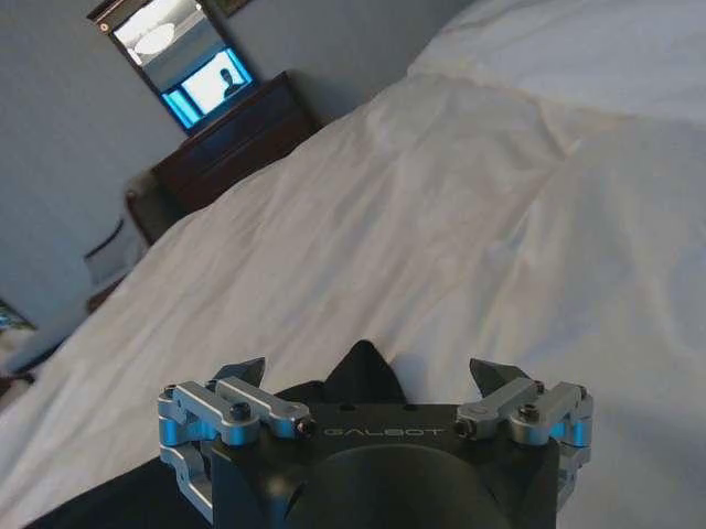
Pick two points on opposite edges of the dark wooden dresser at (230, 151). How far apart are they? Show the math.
Real size: about 111.6 cm
Opposite edges: (171, 195), (300, 100)
Apparent size = sqrt((300 - 171)^2 + (195 - 100)^2) = 160 px
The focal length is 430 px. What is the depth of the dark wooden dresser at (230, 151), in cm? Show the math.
Distance = focal length * real size / apparent size = 430 * 111.6 / 160 = 299.9 cm
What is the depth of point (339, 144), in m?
1.06
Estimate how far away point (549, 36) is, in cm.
53.1
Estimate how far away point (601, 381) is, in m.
0.22
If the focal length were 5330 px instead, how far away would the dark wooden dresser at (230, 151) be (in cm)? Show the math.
Distance = focal length * real size / apparent size = 5330 * 111.6 / 160 = 3717.7 cm
